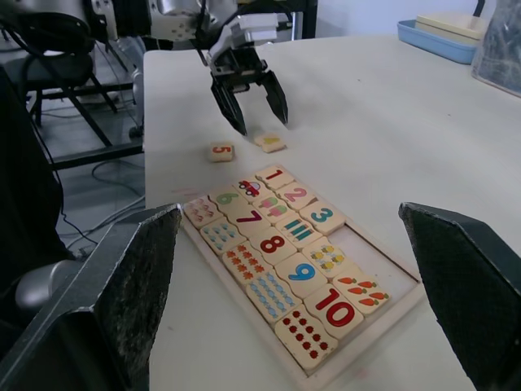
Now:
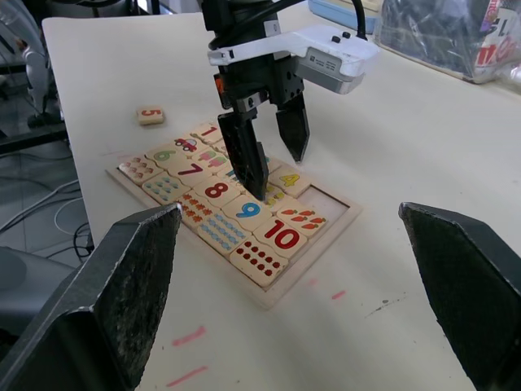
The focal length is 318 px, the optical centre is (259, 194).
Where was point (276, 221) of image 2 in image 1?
[331, 291]
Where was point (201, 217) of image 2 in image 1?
[252, 274]
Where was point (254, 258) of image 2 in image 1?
[300, 333]
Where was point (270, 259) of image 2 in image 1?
[318, 337]
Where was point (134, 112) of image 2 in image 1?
[207, 148]
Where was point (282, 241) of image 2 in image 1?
[335, 316]
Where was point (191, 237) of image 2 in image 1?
[239, 296]
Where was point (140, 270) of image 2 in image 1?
on the gripper
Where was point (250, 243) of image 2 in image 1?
[298, 314]
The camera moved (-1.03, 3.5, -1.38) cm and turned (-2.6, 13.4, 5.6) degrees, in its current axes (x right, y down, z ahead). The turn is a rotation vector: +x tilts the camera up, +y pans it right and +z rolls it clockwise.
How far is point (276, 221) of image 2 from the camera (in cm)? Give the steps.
Same point in image 1: (331, 291)
Lens distortion: small
Corrected for the turn = (331, 291) rotated by (2.6, -13.4, -5.6) degrees = (263, 269)
Parallax in y = 269 - 221 = 48 px
Pixels from centre = 269 - 194 = 75 px
Depth = (focal length * move down - pixels from centre * move ahead) / parallax = (318 * 3.5 - 75 * (-1.38)) / 48 = (1113 - (-103.5)) / 48 = 1216.5 / 48 = 25.3 cm
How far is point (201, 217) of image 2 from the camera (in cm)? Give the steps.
Same point in image 1: (252, 274)
Lens distortion: small
Corrected for the turn = (252, 274) rotated by (2.6, -13.4, -5.6) degrees = (184, 265)
Parallax in y = 265 - 217 = 48 px
Pixels from centre = 265 - 194 = 71 px
Depth = (focal length * move down - pixels from centre * move ahead) / parallax = (318 * 3.5 - 71 * (-1.38)) / 48 = (1113 - (-97.98)) / 48 = 1210.98 / 48 = 25.2 cm
